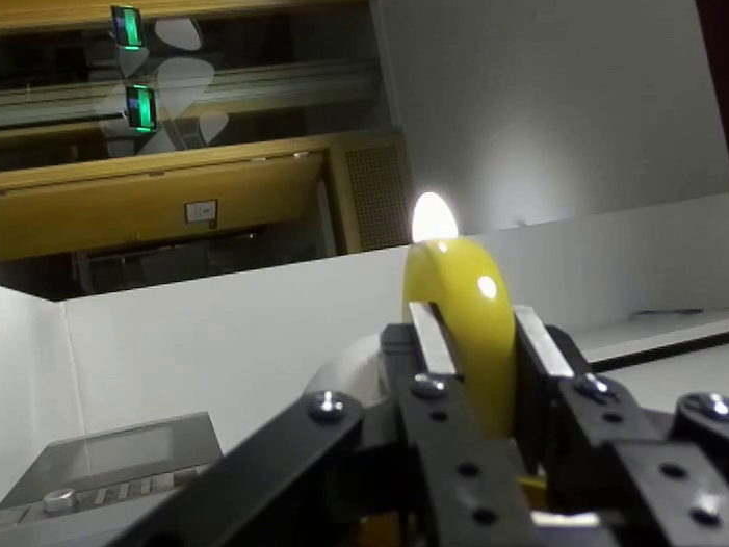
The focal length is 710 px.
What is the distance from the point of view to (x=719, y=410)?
0.12 metres

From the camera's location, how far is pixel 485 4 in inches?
128.50

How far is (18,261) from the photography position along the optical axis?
488.6 cm

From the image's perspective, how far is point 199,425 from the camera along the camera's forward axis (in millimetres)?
992

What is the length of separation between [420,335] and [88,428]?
1467 mm

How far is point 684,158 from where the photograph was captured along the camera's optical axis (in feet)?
7.31

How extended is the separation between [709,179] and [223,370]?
5.056 feet

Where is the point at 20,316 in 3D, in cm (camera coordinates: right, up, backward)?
(-53.1, -6.6, -107.4)

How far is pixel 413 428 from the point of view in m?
0.11

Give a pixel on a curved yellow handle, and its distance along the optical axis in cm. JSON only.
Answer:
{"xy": [460, 291], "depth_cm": 16.0}

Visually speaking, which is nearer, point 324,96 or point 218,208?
point 324,96

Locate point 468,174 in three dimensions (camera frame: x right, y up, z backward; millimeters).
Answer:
(521, 502, -3610)

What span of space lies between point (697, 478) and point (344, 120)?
482.0 cm

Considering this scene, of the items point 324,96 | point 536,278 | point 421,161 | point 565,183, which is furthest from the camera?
point 324,96

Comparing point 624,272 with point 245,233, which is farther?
point 245,233

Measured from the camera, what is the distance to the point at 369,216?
14.259ft

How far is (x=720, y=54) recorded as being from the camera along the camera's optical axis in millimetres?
2014

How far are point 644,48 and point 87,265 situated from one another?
437.4cm
